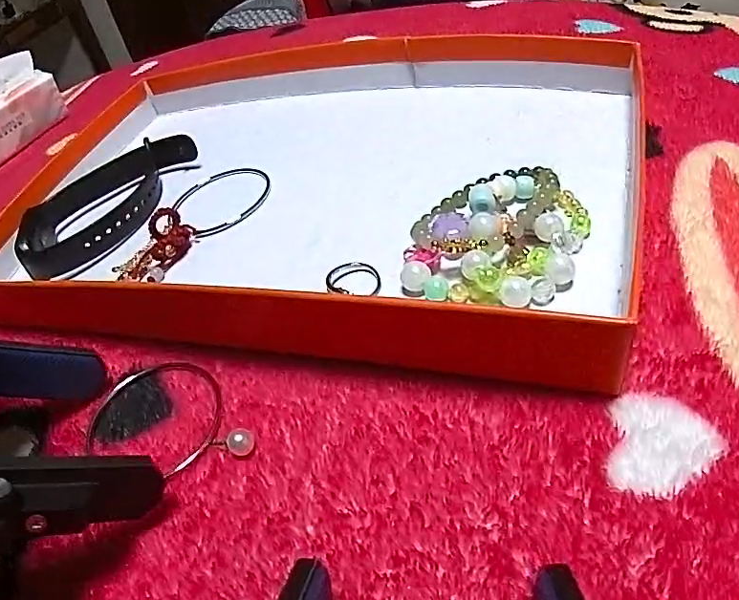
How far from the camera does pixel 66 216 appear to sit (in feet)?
0.96

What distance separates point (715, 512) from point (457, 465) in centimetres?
6.7

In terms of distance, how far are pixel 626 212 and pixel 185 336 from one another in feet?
0.53

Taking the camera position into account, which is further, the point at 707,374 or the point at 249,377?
the point at 249,377

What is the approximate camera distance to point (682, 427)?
13.4 cm

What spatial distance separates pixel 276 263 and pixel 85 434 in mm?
93

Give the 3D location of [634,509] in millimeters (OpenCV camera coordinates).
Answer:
(63, 48, 122)

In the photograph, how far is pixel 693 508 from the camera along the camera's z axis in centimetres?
11.7

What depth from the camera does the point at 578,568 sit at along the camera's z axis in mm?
115

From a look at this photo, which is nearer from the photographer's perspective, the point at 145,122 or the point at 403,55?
the point at 403,55

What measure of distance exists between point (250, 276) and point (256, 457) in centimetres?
7.8

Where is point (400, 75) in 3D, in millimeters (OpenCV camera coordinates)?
(14, -123, 304)

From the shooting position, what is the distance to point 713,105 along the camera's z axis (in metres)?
0.25

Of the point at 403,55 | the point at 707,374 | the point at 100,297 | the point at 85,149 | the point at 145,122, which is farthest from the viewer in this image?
the point at 145,122

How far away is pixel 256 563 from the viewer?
0.446 ft

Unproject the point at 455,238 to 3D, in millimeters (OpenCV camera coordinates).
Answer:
(28, -21, 196)

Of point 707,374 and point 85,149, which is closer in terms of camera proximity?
point 707,374

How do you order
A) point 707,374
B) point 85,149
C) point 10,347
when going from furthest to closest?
point 85,149, point 10,347, point 707,374

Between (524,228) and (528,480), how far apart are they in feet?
0.29

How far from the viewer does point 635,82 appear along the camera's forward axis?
0.25 meters

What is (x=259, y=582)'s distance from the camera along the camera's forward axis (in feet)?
0.43

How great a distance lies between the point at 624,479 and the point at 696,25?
36.0 cm

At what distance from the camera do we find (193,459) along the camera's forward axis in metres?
0.17
